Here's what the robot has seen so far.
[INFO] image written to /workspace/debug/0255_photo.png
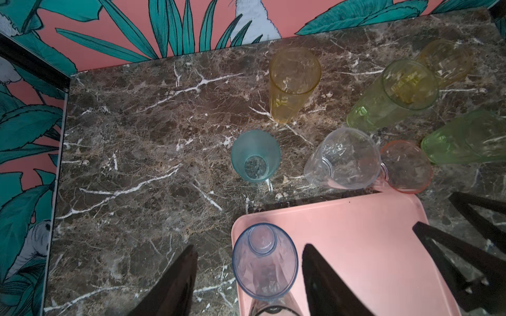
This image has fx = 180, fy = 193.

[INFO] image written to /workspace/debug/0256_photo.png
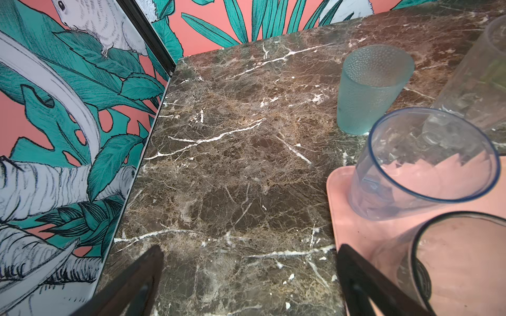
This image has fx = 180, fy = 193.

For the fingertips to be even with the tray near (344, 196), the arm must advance 150 mm.
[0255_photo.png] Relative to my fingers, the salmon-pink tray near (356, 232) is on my right.
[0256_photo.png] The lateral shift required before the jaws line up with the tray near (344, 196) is 151 mm right.
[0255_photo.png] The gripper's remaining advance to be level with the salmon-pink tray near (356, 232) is 185 mm.
